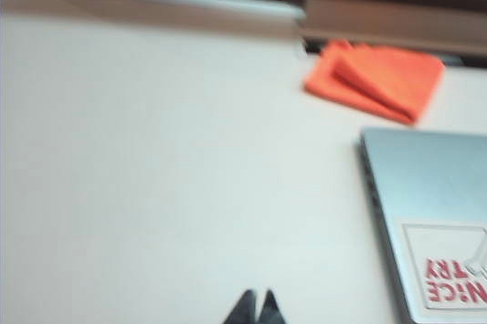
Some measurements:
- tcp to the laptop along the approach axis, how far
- 243 millimeters.
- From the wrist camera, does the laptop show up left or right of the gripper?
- Right.
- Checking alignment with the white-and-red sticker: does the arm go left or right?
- Right.
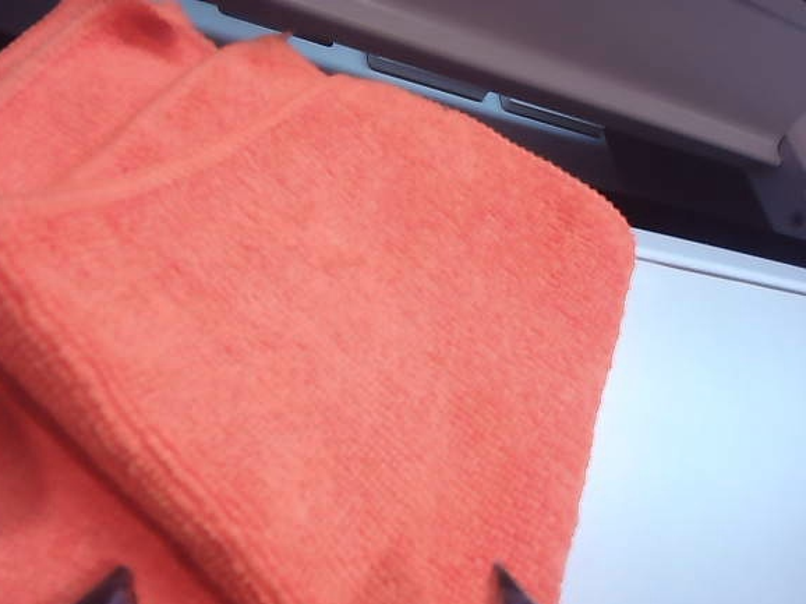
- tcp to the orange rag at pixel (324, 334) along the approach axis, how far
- 64 millimeters.
